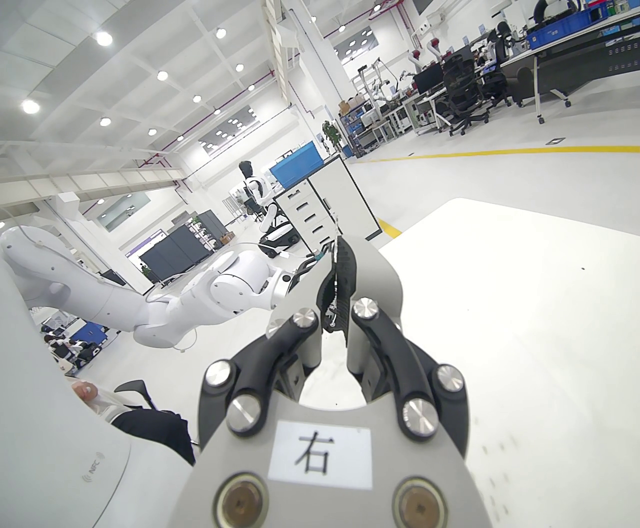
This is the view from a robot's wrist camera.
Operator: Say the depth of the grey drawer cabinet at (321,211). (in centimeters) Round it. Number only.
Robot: 240
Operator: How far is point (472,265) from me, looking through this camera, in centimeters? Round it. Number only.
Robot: 44
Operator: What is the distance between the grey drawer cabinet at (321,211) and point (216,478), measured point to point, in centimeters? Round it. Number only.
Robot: 239
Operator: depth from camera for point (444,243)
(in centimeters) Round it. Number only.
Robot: 54
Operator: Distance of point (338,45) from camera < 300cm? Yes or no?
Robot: no
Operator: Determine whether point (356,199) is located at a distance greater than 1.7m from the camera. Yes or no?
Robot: yes
